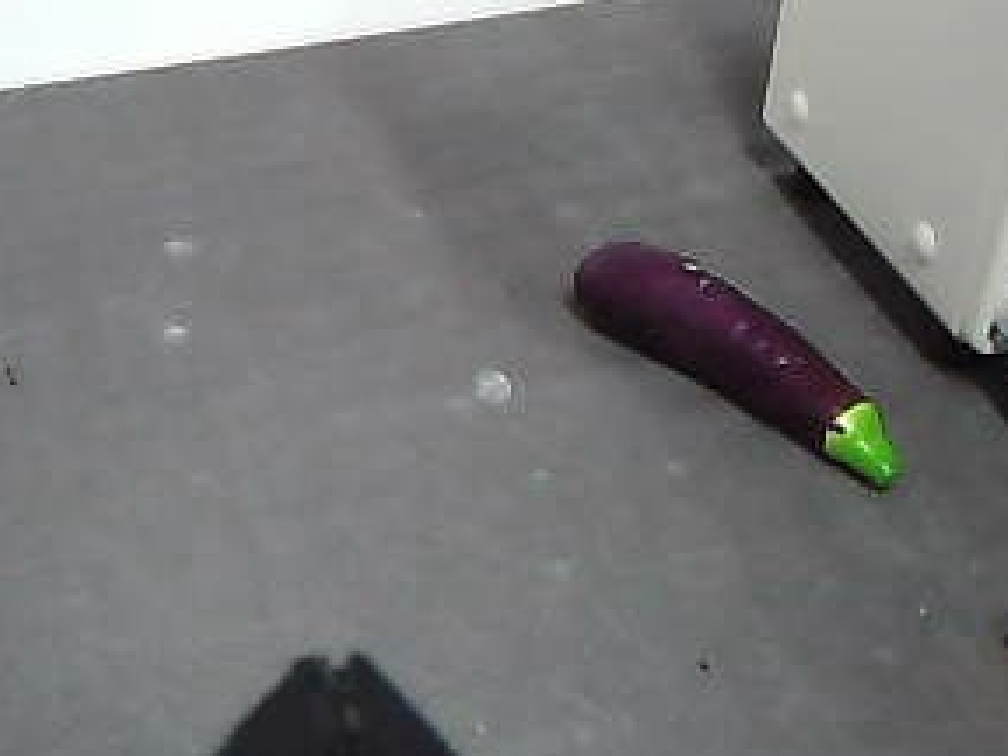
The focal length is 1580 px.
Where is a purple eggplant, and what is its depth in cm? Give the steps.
Pixel: (642, 295)
Endpoints: (587, 260), (885, 430)
Apparent size = sqrt((885 - 587)**2 + (430 - 260)**2) = 343 px
Actual size ~ 14.8 cm
Depth = focal length * actual size / apparent size = 1580 * 14.8 / 343 = 68.2 cm
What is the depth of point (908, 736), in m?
0.529
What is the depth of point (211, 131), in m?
0.857
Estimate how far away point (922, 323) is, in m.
0.705
